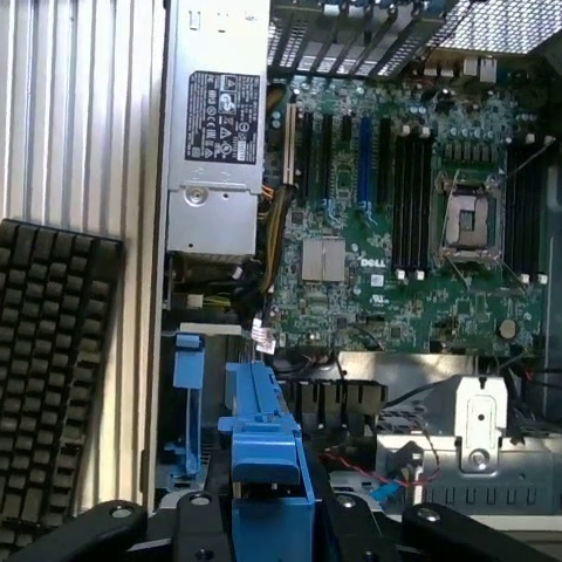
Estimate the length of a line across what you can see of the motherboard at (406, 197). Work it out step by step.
True size ≈ 28.6 cm
Edge pixels: (403, 352), (409, 84)
Size in pixels = √((409 - 403)² + (352 - 84)²) = 268 px
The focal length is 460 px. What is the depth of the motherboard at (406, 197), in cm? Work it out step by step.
Distance from the camera = focal length × true size / size in pixels = 460 × 28.6 / 268 = 49.1 cm
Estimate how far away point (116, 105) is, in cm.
48.8
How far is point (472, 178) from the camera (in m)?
0.492
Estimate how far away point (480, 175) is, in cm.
49.2
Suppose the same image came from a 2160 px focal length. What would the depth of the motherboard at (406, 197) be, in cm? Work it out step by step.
Distance from the camera = focal length × true size / size in pixels = 2160 × 28.6 / 268 = 230.5 cm
